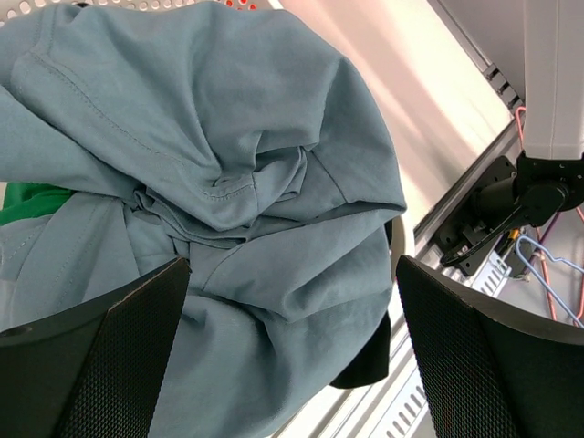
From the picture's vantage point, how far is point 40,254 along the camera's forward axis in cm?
17.3

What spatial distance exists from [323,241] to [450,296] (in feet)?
0.374

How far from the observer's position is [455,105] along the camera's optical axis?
521 millimetres

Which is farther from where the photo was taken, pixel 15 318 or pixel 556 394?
pixel 15 318

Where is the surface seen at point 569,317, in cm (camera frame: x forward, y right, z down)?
(49.1, 38.2, 13.3)

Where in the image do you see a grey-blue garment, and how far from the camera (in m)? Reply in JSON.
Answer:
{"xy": [229, 137], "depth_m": 0.224}

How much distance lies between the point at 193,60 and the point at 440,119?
0.389 metres

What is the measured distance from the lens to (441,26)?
21.99 inches

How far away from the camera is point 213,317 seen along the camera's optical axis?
0.181m

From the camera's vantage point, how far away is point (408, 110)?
0.479m

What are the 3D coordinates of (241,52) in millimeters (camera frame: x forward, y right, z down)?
(218, -33, -104)

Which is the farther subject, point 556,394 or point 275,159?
point 275,159

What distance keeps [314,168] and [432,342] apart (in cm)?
14.7

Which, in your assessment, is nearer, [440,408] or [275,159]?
[440,408]

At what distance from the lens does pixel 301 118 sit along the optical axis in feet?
0.693

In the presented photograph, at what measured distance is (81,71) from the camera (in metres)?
0.199

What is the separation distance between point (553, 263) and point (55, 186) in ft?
1.961

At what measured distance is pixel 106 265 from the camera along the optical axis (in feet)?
0.599
